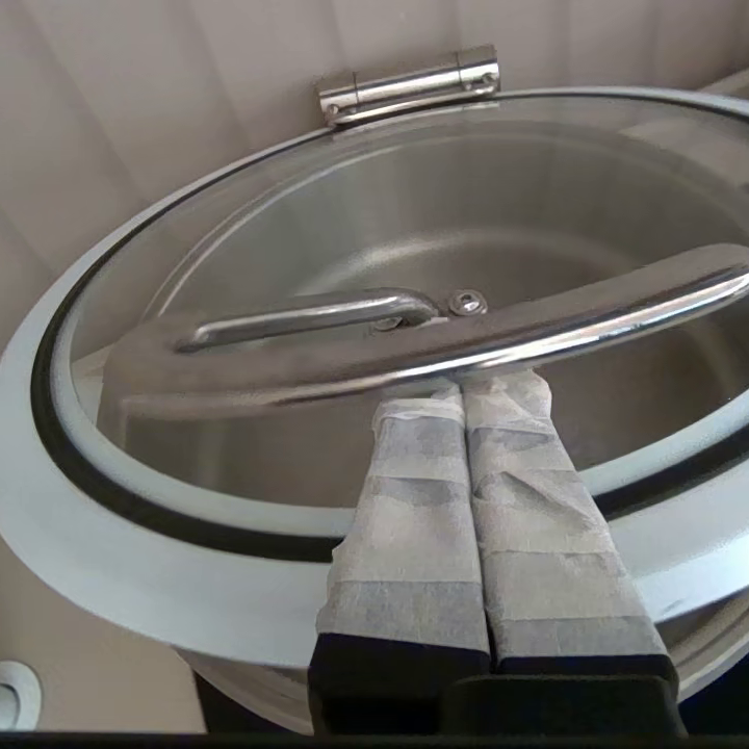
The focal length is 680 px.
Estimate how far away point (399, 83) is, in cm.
41.5
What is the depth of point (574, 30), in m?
0.470
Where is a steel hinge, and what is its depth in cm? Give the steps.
Position in the image: (362, 97)
Opposite edges: (319, 104), (498, 68)
Span in the image = sqrt((498 - 319)^2 + (104 - 68)^2) = 183 px
Real span ≈ 11.2 cm
Depth = focal length * real span / span in the image = 680 * 11.2 / 183 = 41.6 cm
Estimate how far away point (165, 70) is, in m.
0.394
